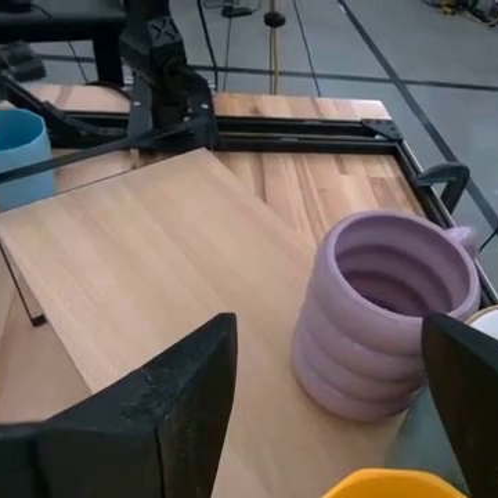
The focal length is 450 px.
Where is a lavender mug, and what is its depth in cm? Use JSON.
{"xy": [396, 270], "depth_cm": 27.5}
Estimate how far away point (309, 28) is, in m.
3.50
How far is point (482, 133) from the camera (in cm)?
272.9
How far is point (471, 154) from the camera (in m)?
2.53
